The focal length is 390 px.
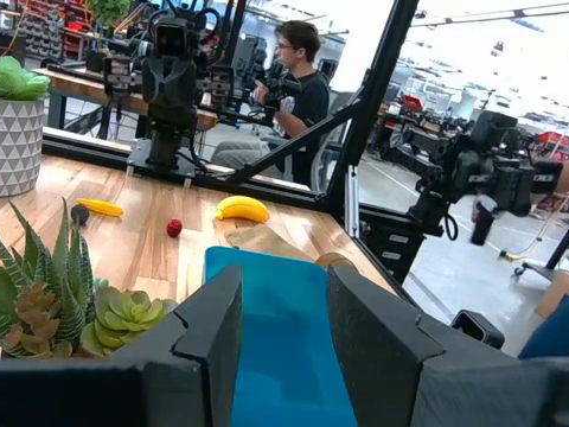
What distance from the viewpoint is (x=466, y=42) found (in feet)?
15.197

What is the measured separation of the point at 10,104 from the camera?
1.458 ft

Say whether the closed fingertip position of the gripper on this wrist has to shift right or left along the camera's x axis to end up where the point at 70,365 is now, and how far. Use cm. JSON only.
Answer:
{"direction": "left", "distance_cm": 2.1}

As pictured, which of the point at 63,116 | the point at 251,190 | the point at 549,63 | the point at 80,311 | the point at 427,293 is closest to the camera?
the point at 80,311

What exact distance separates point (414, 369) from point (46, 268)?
20.7 centimetres

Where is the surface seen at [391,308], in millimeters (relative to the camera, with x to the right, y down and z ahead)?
(21, 19, 78)

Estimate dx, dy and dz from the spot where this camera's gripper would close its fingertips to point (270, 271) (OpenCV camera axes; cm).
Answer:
(-1.7, 4.0, 29.1)

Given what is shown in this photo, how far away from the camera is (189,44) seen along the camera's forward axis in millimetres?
570

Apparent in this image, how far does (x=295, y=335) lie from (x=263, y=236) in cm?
19.9

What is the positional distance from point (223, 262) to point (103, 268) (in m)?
0.141

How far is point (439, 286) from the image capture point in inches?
127.83

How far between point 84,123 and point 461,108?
14.028ft

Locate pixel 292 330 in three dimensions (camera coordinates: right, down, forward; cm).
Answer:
(0.8, 12.4, 40.9)

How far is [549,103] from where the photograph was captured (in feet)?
14.556

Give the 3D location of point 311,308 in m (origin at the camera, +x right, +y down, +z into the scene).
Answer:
(0.028, 0.101, 0.410)

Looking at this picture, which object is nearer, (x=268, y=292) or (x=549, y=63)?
(x=268, y=292)

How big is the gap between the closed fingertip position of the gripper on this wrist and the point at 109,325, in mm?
168

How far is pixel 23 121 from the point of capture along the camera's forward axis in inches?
18.31

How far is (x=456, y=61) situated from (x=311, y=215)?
472.4 cm

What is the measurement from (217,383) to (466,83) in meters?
5.350

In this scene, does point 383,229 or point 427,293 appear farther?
point 427,293

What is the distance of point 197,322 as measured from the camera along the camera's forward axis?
69mm

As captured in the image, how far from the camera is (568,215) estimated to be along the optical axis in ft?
16.420

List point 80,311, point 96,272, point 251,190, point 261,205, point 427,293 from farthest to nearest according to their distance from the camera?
point 427,293 > point 251,190 > point 261,205 > point 96,272 > point 80,311

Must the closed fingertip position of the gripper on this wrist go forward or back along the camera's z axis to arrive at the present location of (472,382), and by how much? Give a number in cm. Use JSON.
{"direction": "back", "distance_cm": 6.1}

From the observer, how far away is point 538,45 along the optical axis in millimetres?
4388

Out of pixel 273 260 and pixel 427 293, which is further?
pixel 427 293
